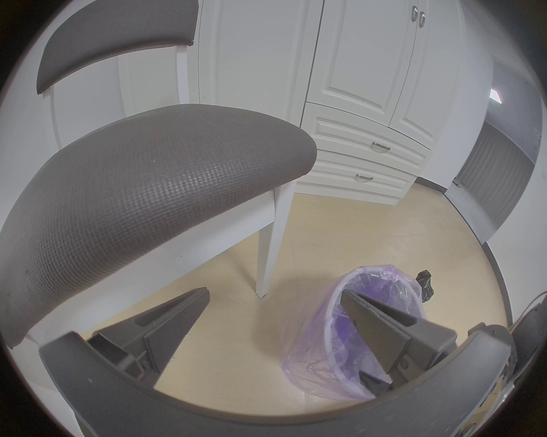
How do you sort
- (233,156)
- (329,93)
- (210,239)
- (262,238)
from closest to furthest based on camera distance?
(233,156) < (210,239) < (262,238) < (329,93)

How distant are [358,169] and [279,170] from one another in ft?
2.476

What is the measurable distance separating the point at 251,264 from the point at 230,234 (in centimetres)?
39.2

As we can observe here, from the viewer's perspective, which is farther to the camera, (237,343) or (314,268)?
(314,268)

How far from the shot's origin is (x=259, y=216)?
0.460 feet

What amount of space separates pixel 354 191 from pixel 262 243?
30.33 inches

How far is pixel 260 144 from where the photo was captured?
0.271 ft

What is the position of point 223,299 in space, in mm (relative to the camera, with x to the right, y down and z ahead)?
(-147, 238, 394)

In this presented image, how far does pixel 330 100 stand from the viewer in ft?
1.444

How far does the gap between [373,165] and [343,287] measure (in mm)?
684

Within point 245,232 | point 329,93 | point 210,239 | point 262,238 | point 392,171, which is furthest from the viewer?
point 392,171

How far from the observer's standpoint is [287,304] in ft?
1.341

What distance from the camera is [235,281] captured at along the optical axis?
1.438 ft

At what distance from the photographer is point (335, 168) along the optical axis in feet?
2.184

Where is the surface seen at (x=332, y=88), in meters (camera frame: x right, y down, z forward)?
(0.219, -0.482, 0.409)

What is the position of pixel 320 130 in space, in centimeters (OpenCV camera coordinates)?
(19.2, -36.3, 53.4)

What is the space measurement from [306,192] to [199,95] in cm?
67.6

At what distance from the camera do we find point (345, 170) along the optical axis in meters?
0.672

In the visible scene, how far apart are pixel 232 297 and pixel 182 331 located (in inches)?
15.33

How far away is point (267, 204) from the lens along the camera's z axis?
14.0cm

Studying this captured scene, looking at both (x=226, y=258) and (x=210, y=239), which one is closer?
(x=210, y=239)

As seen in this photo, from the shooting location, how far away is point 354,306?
7.1cm

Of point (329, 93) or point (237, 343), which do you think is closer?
point (237, 343)
